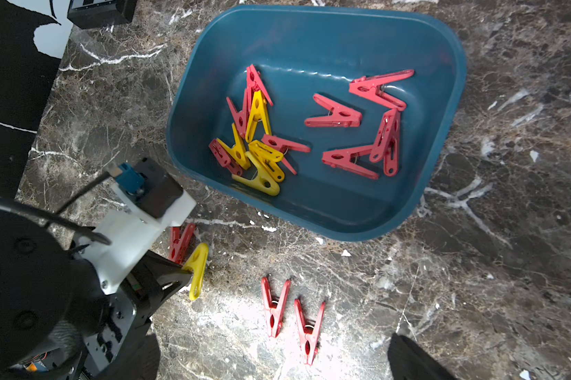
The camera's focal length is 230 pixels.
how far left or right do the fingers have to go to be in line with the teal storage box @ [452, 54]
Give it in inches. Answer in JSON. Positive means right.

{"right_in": 4.8}

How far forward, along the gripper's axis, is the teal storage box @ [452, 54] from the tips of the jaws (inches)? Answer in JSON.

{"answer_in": 4.9}

